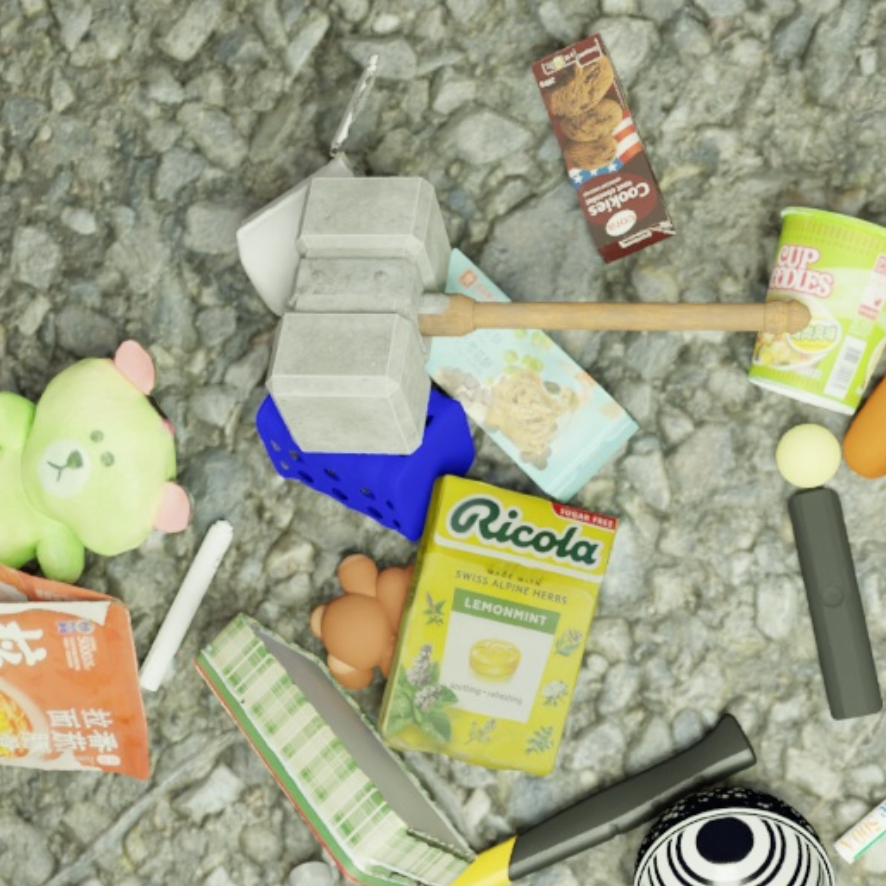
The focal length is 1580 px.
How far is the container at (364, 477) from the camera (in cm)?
105.7
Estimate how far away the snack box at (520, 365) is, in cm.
106.1
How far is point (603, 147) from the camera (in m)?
1.05
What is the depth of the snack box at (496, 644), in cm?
102.7
